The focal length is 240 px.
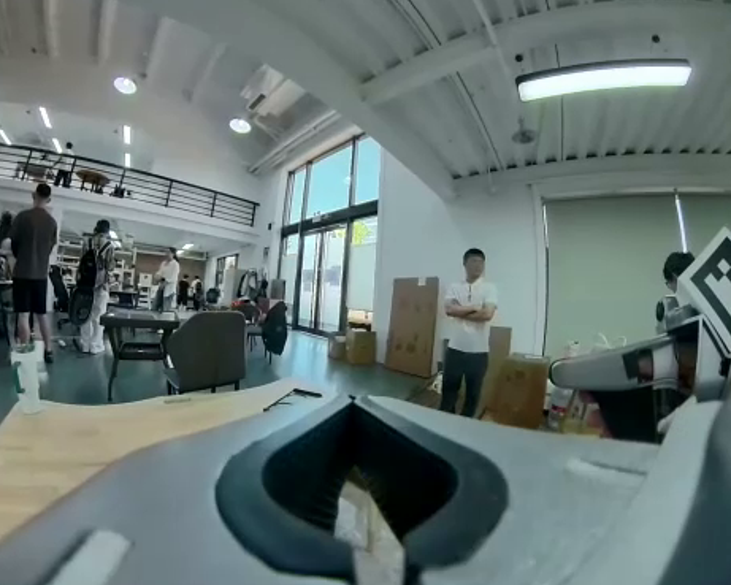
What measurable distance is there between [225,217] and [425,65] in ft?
20.550

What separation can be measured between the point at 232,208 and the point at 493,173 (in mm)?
6263

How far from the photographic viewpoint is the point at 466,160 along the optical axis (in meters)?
2.459

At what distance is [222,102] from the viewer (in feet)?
14.447

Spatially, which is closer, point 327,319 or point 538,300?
point 538,300

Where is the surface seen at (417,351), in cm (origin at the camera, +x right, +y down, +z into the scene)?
(66.1, 74.1, 297.3)

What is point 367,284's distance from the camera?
4.261 metres

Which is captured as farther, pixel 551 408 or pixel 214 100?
pixel 214 100

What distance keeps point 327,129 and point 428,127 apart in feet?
11.859

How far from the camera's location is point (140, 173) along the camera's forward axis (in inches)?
156.94

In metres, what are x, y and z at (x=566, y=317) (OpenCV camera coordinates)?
(2.302, 0.310, 2.327)

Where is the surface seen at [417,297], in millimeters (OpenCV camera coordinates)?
(676, 64, 3072)

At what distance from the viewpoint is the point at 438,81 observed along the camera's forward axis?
4.532ft

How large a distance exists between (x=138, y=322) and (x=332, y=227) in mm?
3993

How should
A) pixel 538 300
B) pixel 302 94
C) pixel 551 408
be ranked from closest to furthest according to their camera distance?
1. pixel 551 408
2. pixel 538 300
3. pixel 302 94

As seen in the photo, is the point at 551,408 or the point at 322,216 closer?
the point at 551,408

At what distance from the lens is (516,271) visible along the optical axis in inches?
99.99

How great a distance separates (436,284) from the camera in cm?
293.9

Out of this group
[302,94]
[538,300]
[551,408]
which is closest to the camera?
[551,408]

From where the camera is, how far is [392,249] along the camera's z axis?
3.557 meters

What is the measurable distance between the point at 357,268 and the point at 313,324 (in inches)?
63.87

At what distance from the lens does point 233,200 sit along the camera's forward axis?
229.70 inches

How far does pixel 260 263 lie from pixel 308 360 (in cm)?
379.5
